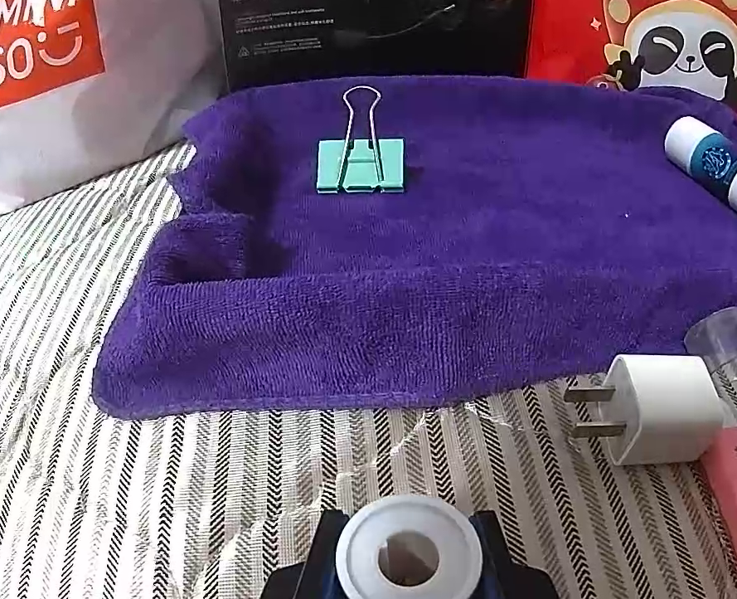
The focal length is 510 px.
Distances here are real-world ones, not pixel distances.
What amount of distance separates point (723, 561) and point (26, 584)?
202 mm

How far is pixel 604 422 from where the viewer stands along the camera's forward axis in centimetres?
12.8

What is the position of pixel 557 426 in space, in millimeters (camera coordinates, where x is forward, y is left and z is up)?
(142, -57, -37)

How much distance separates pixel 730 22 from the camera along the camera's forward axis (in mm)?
274

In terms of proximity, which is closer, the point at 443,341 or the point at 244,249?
the point at 443,341

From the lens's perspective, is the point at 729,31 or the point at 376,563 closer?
the point at 376,563

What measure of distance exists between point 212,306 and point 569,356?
10.7cm

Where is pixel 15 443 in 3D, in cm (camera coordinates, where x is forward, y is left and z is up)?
(14.8, 13.0, -4.5)

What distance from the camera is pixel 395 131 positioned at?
0.965 feet

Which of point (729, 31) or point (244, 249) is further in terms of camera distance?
point (729, 31)

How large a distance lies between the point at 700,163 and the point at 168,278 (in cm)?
28.8

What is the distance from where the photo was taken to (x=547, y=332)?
0.470 feet

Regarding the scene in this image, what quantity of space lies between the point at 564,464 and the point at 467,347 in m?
0.04

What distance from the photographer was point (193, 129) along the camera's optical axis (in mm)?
275

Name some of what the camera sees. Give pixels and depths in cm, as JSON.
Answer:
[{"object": "purple towel", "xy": [499, 270], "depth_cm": 13.9}, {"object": "striped bedding", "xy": [84, 527], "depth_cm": 12.2}]

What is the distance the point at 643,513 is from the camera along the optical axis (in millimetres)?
117

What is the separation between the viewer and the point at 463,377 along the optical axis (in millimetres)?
146

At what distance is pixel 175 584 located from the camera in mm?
110
